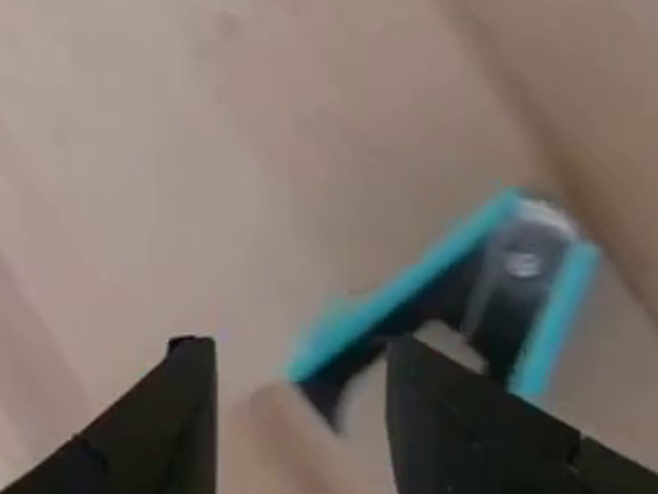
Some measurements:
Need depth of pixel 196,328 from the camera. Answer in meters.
0.171 m
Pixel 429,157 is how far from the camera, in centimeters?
15.1 cm
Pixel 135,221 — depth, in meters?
0.169 m
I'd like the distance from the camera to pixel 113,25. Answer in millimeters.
161 mm
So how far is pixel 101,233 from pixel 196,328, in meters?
0.030 m
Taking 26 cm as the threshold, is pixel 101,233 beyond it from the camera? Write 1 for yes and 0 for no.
0
